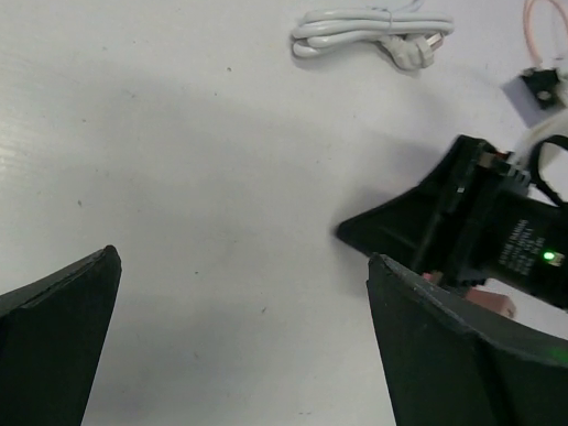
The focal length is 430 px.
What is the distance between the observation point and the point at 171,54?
0.947 feet

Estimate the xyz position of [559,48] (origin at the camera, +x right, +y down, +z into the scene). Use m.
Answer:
(0.371, -0.221, 0.595)

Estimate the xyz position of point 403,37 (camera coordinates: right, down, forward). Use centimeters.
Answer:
(10.8, -15.8, 39.3)

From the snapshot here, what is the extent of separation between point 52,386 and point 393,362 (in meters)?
0.089

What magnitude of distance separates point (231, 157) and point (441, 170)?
14.3 centimetres

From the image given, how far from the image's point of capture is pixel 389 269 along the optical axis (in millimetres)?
128

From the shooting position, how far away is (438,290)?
0.108m

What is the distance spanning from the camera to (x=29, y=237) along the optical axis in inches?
9.31

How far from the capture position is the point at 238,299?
309 millimetres

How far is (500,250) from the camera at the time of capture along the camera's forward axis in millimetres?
269

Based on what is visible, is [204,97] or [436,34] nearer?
[204,97]

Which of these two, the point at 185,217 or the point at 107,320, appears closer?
the point at 107,320

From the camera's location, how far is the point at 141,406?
268mm

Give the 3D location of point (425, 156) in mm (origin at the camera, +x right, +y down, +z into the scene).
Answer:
(139, -55, 431)

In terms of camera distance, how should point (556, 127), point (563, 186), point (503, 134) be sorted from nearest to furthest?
point (556, 127), point (503, 134), point (563, 186)

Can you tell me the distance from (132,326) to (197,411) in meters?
0.076

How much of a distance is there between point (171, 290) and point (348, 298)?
156 mm

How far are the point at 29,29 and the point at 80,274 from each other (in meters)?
0.199

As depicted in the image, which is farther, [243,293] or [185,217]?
[243,293]

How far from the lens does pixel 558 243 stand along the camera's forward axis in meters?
0.251

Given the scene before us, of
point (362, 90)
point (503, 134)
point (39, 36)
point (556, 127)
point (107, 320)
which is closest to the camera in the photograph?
point (107, 320)

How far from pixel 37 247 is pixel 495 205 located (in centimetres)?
27.4

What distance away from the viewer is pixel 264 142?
1.075ft
